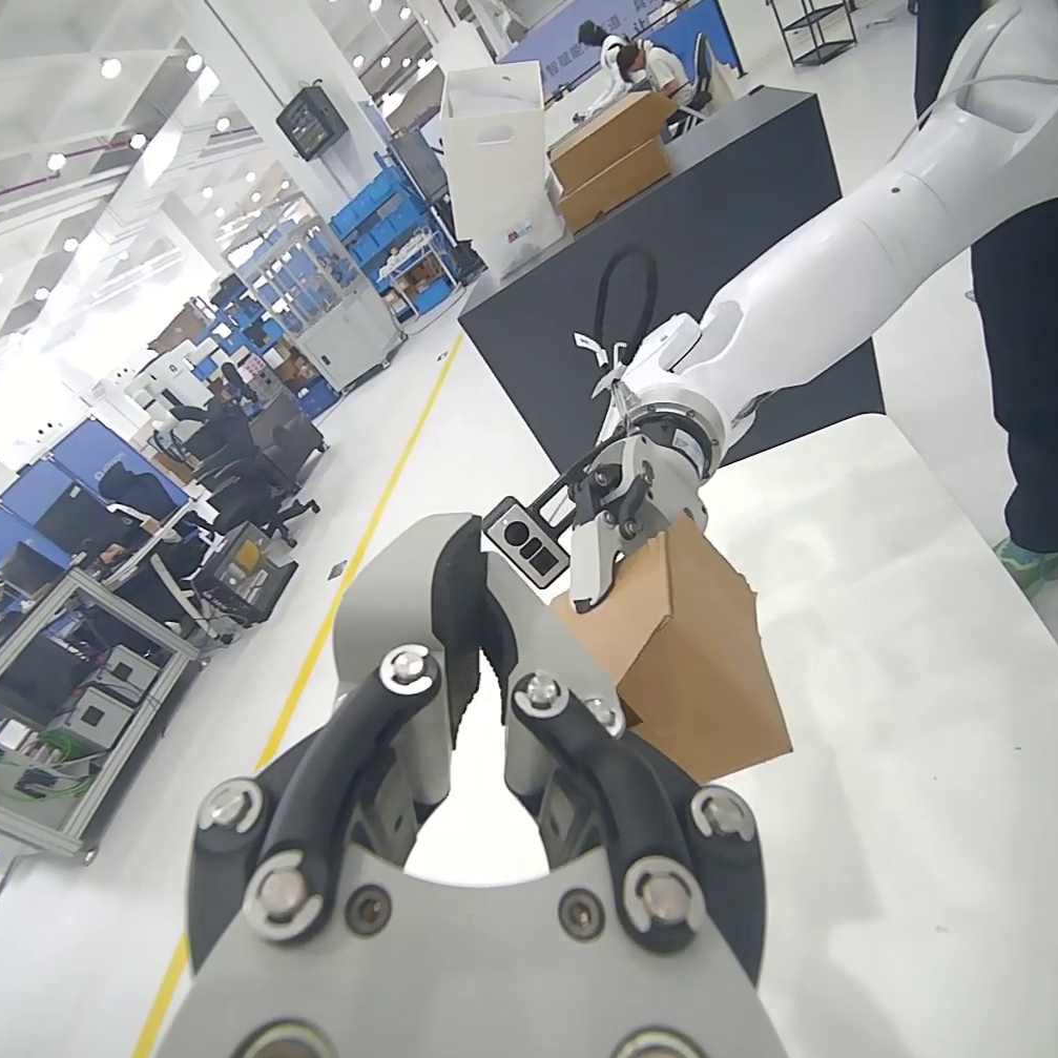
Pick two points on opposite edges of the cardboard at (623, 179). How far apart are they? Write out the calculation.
Real size ≈ 21.2 cm
Edge pixels: (563, 218), (666, 153)
Apparent size = √((666 - 563)² + (218 - 153)²) = 122 px
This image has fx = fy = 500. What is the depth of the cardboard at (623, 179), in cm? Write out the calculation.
Depth = focal length · real size / apparent size = 500 · 21.2 / 122 = 86.9 cm
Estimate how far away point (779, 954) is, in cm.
31.4
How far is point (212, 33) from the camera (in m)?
5.252
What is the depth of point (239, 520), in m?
3.663
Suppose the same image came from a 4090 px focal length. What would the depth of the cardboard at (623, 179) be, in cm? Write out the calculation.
Depth = focal length · real size / apparent size = 4090 · 21.2 / 122 = 710.7 cm
